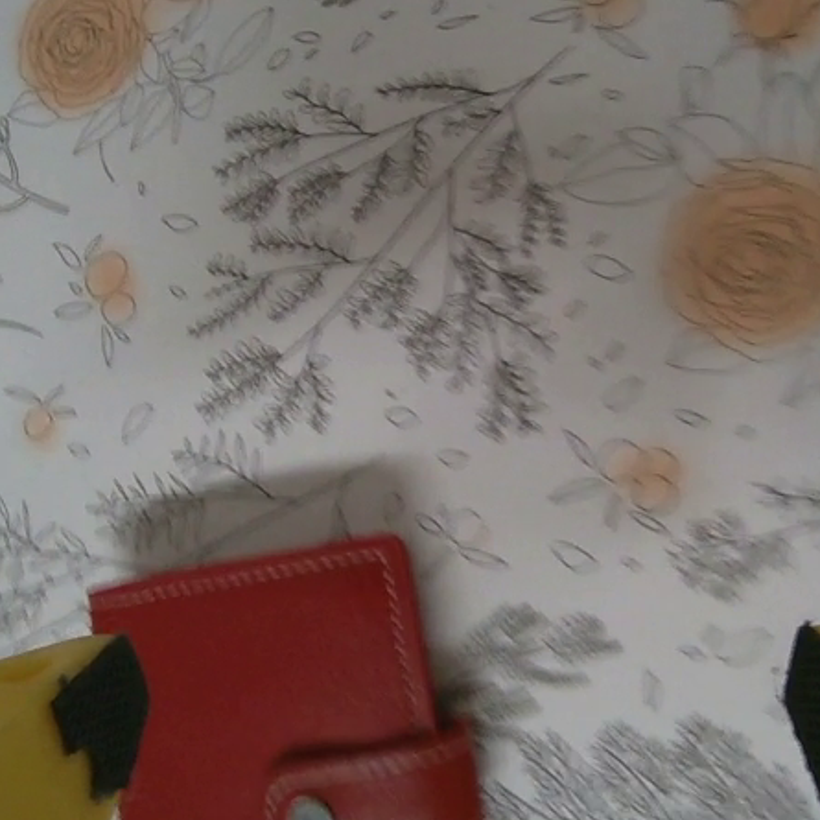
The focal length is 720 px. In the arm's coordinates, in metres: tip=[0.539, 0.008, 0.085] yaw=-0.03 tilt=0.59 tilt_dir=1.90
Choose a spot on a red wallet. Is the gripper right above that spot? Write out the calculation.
Red wallet: at (295, 723)
Spot straight below the gripper: (533, 584)
Error right in the picture: about -0.047 m
Error up in the picture: about -0.026 m
Picture right, in the arm's axes = (cos(yaw), sin(yaw)) = (cos(-0.03), sin(-0.03)) = (1.000, -0.030)
Picture up, in the arm's axes = (-sin(yaw), cos(yaw)) = (0.030, 1.000)
Move = error right * picture right + error up * picture up = -0.047 * (1.000, -0.030) + (-0.026) * (0.030, 1.000) = (-0.048, -0.025) m
Goal = tip + move = (0.539, 0.008) + (-0.048, -0.025) = (0.491, -0.017) m
Distance to move = sqrt((-0.048)^2 + (-0.025)^2) = 0.054 m
Lined up (within 0.02 m)? 0.054 >= 0.02, so no
